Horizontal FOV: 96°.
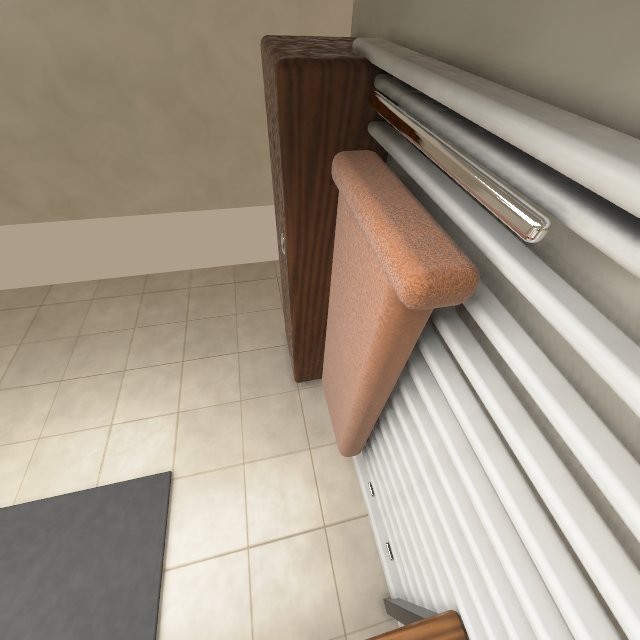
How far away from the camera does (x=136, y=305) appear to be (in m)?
2.773

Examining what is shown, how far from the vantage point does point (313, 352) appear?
1.995m

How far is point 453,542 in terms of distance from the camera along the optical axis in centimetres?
84.5

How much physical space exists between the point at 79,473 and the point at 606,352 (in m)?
2.591

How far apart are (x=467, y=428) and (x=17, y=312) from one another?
3.746 m

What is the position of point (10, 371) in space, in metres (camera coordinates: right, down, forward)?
(-2.460, 0.409, 2.275)

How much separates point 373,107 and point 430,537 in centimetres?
146.7

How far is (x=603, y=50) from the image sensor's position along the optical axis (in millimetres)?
410

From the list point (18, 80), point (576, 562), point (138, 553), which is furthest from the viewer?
point (18, 80)

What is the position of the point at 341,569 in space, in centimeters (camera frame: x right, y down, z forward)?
(11.9, 138.2, 158.6)

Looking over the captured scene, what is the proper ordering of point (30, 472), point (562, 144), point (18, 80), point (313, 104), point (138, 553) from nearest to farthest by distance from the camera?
point (562, 144) < point (313, 104) < point (138, 553) < point (30, 472) < point (18, 80)

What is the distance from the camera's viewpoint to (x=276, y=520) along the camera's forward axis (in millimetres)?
1717

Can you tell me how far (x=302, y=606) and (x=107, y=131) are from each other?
14.534ft

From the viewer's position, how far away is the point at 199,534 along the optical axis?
166.1cm

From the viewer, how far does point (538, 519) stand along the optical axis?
573 millimetres

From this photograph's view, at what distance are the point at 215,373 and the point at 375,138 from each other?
201.7 cm

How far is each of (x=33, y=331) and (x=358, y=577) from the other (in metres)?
3.189

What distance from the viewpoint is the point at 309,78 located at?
85.5 cm

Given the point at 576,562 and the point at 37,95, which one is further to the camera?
the point at 37,95

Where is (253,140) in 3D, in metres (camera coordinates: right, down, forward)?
(-0.798, -2.154, 3.435)

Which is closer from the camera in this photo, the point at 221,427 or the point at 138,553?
the point at 138,553

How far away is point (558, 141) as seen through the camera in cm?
37.8
